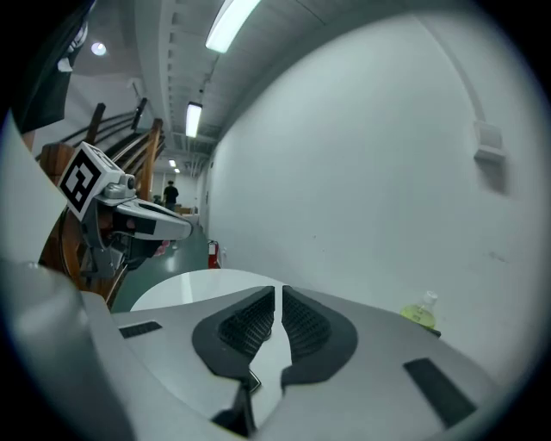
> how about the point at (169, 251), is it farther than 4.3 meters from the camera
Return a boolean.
False
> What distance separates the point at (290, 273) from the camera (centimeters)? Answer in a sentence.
Measured from the camera, the point at (290, 273) is 62.9 centimeters away.
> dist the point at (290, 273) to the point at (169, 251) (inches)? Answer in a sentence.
A straight line from the point at (290, 273) to the point at (169, 251) would be 100.6 inches long.
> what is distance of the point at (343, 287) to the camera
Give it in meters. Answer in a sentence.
The point at (343, 287) lies at roughly 0.414 meters from the camera.
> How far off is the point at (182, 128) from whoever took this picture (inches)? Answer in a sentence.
From the viewpoint of this photo, the point at (182, 128) is 84.5 inches away.
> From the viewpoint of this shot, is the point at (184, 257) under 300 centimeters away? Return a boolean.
True
